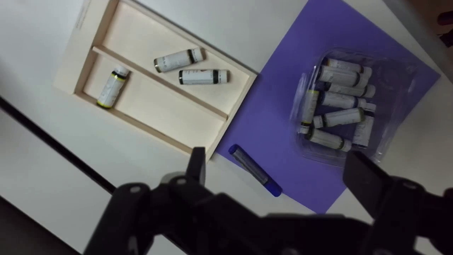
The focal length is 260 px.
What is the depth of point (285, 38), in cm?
42.9
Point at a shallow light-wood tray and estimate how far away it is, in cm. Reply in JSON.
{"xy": [162, 113], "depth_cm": 45.8}
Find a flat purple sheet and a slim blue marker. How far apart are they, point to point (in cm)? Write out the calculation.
Flat purple sheet: pixel (271, 117), depth ≈ 46.1 cm
Slim blue marker: pixel (254, 169), depth ≈ 46.8 cm
Gap across the image ≈ 9.8 cm
Depth gap = 46.8 − 46.1 = 0.7 cm
Distance = √(gap across the image² + depth gap²) = √(9.8² + 0.7²) = 9.8 cm
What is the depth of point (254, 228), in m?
0.080
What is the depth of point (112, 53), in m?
0.425
